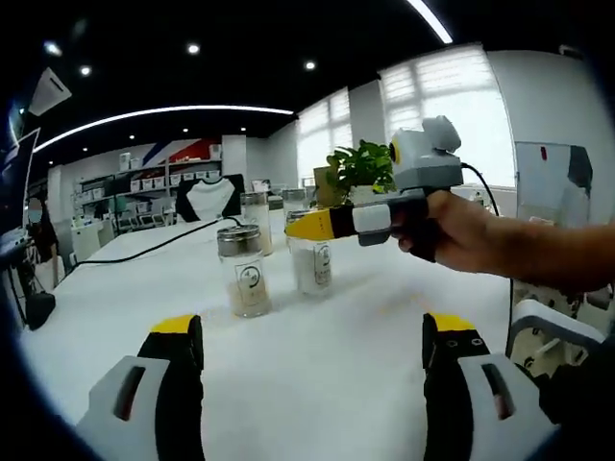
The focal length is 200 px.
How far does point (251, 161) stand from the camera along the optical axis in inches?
200.88

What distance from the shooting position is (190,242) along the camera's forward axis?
1.660 feet

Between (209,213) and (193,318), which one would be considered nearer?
(193,318)

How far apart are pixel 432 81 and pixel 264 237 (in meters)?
2.738

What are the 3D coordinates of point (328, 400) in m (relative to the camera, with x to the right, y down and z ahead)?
(0.009, 0.105, 0.090)

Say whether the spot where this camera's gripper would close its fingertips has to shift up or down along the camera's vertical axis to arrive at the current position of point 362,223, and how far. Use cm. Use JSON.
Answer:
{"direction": "up", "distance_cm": 5.4}

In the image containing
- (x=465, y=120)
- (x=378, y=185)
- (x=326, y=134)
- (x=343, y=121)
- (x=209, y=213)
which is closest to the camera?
(x=378, y=185)

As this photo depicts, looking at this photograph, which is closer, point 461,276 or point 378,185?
point 461,276

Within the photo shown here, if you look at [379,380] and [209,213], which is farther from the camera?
[209,213]

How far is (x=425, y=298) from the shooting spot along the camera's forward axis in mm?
194

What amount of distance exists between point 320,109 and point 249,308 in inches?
159.86

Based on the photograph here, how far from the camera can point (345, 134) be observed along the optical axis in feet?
10.127

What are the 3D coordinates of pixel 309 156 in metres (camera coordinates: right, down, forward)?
(-0.081, -1.474, 3.935)

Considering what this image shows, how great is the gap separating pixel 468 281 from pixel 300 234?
0.763 feet

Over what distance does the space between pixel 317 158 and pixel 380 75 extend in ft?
6.547

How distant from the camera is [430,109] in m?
1.850

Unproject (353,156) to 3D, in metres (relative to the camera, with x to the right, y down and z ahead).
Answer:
(0.195, -0.359, 0.946)

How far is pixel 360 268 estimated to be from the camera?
300 millimetres

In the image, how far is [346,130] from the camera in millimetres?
3043

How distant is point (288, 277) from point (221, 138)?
5.482m

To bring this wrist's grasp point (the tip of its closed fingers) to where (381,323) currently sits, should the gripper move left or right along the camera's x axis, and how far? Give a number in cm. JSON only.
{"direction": "right", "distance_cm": 6.6}

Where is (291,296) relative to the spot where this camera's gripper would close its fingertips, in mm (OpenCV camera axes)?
(-24, 29, 104)

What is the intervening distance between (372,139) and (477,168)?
152.8 cm

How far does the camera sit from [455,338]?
0.067m

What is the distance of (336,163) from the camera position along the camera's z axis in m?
1.031

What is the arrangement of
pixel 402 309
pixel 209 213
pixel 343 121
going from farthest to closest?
pixel 343 121
pixel 209 213
pixel 402 309

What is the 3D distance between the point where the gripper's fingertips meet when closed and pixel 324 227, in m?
0.061
